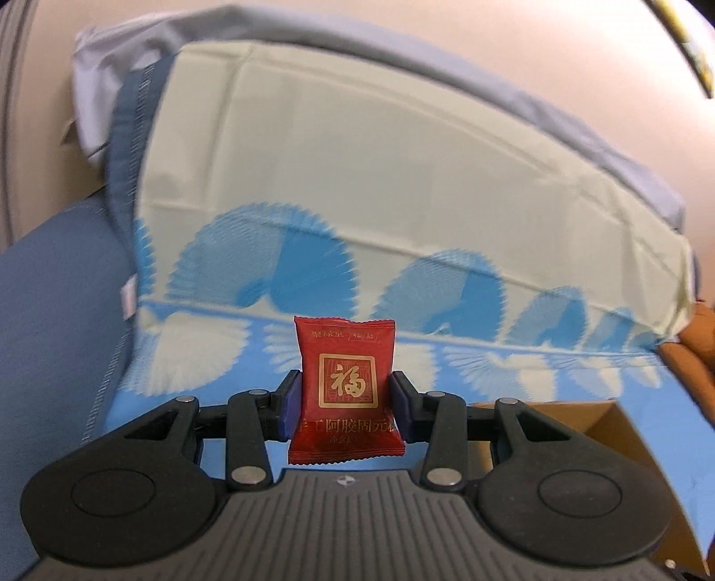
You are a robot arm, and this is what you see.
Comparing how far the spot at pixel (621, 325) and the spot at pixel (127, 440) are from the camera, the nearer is the spot at pixel (127, 440).
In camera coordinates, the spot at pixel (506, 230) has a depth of 52.0 centimeters.
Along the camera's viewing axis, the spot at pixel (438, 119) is 43.1 centimeters out.
